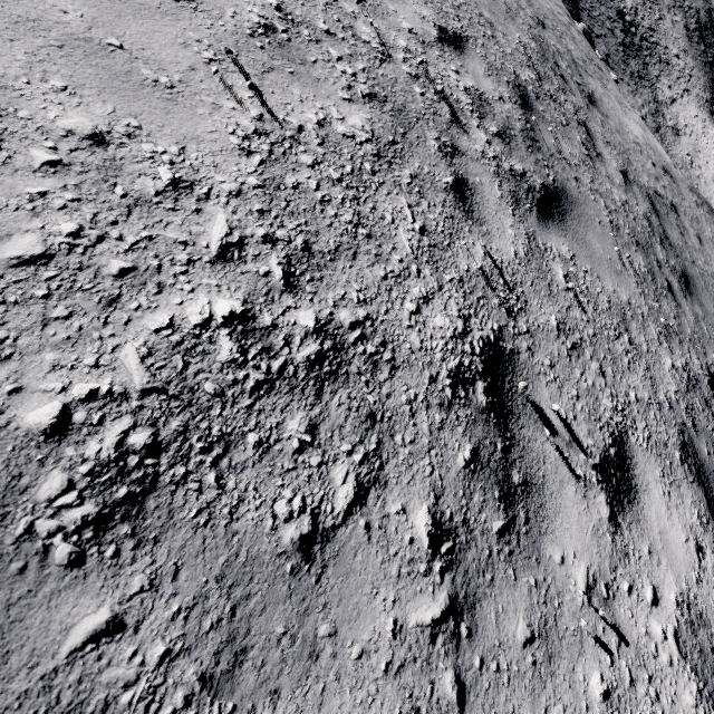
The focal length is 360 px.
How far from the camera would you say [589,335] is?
8.66 ft

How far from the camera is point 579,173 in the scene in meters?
4.23

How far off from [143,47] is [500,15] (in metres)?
6.03

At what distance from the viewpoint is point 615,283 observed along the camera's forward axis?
11.1 feet

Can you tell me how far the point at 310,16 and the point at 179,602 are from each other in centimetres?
307

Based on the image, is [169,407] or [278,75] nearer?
[169,407]

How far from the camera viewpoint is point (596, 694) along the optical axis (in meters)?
1.45

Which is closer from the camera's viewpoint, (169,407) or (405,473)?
(169,407)

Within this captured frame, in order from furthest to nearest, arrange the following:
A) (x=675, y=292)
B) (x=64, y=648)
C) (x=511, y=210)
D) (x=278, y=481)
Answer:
(x=675, y=292)
(x=511, y=210)
(x=278, y=481)
(x=64, y=648)

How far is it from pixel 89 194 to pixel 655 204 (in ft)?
28.6

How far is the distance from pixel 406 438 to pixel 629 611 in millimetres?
1472

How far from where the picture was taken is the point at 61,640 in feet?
2.46

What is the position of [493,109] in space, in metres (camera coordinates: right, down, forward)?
(1.30, -2.35, 3.40)

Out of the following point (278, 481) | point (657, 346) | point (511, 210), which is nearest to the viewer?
point (278, 481)

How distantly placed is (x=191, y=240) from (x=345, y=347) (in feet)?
2.18

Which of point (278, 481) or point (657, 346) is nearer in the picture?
point (278, 481)

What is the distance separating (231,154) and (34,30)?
0.70 metres

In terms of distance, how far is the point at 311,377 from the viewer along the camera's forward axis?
1.29 metres

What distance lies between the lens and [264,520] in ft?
3.41

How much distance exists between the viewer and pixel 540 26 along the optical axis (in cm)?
697

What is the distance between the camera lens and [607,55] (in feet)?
106

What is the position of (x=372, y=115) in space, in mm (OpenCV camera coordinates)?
(92, -1476, 2182)

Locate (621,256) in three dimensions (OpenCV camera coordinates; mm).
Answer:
(2893, -1103, 3898)
